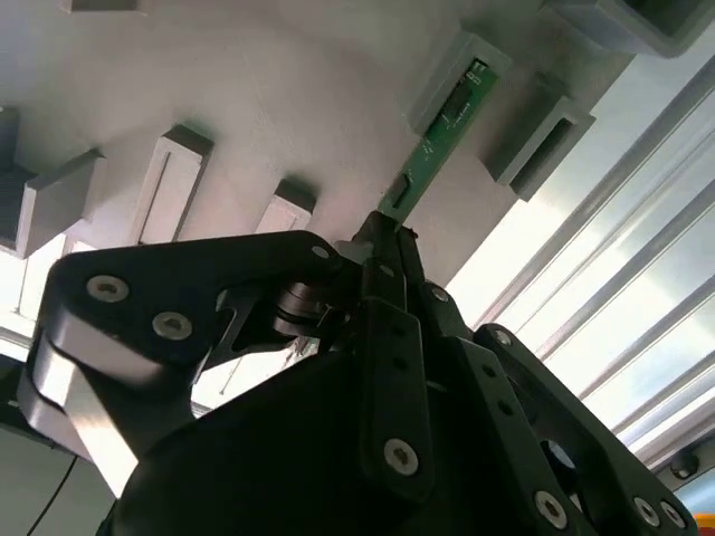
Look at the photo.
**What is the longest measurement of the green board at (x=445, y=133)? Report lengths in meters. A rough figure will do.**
Best guess, 0.06m.

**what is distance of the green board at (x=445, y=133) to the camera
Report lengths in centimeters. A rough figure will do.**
15cm.

